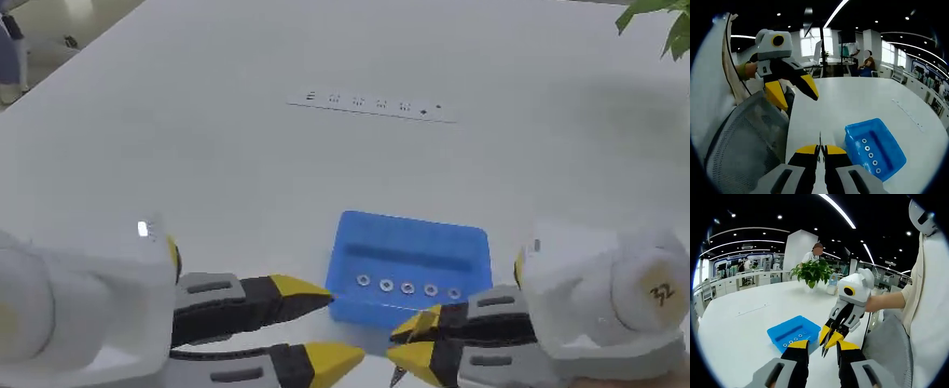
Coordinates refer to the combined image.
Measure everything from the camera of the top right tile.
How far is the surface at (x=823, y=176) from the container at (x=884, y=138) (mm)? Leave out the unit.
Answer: 190
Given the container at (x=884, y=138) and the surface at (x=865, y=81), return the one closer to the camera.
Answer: container at (x=884, y=138)
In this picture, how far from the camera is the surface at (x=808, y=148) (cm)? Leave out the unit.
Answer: 8.5
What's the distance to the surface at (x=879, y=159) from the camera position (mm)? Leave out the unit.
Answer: 150
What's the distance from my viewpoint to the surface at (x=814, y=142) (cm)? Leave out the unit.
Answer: 22.4
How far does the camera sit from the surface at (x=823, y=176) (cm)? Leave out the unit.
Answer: 14.0
